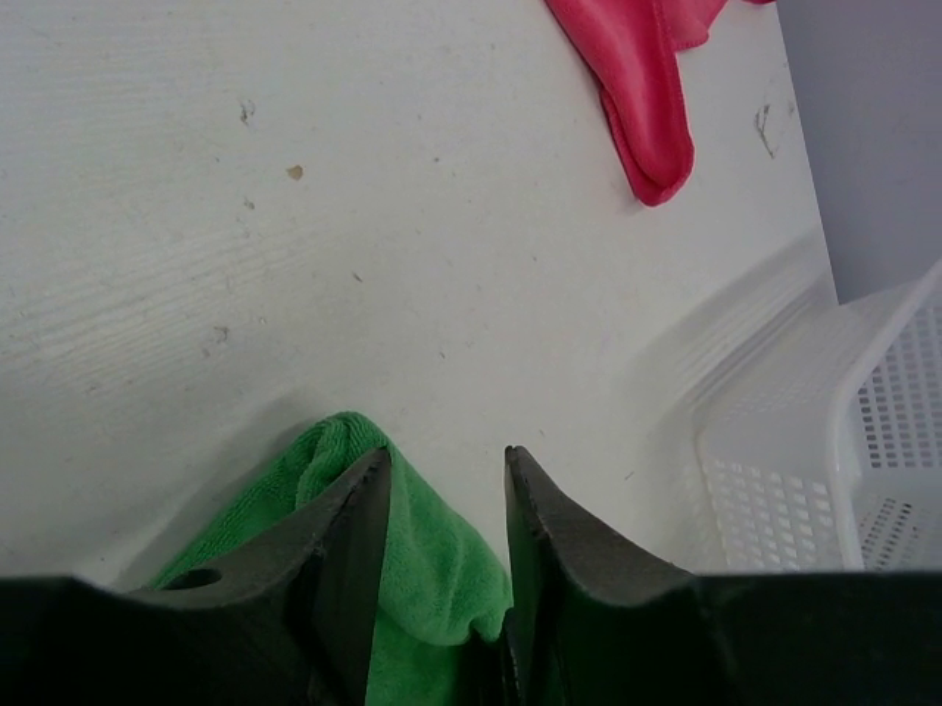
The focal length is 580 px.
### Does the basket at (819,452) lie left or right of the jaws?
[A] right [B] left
[A] right

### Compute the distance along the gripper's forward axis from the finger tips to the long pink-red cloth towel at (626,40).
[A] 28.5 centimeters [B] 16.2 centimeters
[A] 28.5 centimeters

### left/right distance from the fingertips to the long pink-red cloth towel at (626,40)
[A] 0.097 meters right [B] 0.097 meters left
[A] 0.097 meters right

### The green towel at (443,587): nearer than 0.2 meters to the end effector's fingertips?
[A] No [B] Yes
[B] Yes

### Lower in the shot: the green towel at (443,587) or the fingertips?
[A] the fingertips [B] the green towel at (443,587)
[B] the green towel at (443,587)

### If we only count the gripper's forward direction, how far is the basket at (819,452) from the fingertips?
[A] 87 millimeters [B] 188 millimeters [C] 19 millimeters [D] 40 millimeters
[A] 87 millimeters

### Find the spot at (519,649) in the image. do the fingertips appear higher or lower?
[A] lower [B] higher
[B] higher

